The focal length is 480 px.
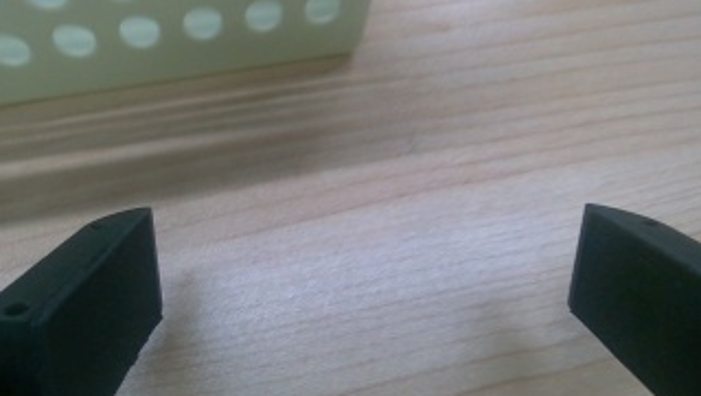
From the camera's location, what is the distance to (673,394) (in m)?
0.075

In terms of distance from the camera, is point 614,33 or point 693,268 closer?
point 693,268

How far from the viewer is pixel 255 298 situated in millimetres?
111

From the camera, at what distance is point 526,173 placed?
0.439 feet

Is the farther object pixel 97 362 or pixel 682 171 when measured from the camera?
pixel 682 171

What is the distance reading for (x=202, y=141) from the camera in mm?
127

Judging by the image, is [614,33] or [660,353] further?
[614,33]

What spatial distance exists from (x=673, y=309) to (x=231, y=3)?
107mm

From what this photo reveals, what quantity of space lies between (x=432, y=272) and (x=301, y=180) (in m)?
0.041

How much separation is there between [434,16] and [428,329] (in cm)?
10.0

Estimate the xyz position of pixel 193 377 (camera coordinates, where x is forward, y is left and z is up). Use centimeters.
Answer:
(10.2, 3.5, -4.0)

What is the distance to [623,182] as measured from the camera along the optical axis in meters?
0.136

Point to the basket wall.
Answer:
(101, 27)

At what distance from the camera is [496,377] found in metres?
0.110

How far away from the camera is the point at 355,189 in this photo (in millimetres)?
126

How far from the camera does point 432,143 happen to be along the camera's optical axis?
13.5cm

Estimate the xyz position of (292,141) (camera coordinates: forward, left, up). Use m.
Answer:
(0.130, 0.016, 0.016)

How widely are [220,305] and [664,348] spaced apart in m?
0.085
